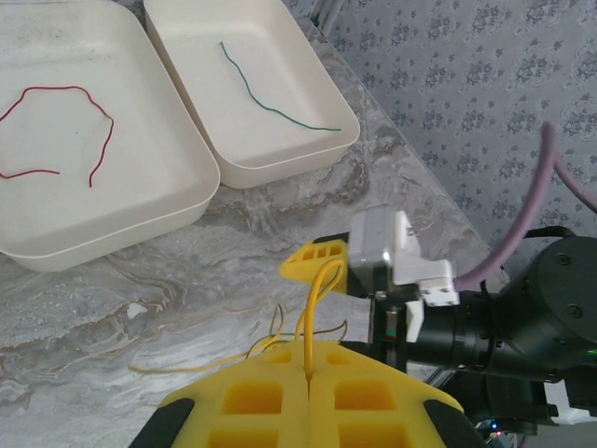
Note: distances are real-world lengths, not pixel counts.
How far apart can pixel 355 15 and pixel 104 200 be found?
0.66 m

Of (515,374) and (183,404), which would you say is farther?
(515,374)

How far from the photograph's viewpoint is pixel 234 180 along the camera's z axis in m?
0.52

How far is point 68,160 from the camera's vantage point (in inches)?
19.06

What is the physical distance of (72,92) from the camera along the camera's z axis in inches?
20.78

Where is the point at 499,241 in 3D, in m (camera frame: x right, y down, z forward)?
(0.405, 0.034, 0.750)

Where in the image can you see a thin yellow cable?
(317, 289)

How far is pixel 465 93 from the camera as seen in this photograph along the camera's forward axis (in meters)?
0.69

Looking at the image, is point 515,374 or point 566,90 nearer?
point 515,374

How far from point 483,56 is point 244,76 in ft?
1.39

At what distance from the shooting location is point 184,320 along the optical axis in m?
0.46

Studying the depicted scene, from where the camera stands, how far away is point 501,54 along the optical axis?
0.61 meters

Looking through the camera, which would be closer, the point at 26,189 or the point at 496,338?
the point at 496,338

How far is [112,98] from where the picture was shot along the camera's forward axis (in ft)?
1.80

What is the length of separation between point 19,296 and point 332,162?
0.47 m

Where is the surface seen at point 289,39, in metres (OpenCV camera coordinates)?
(-0.025, -0.347, 0.684)

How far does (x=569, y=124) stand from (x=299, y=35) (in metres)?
0.47

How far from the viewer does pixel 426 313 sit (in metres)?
0.24
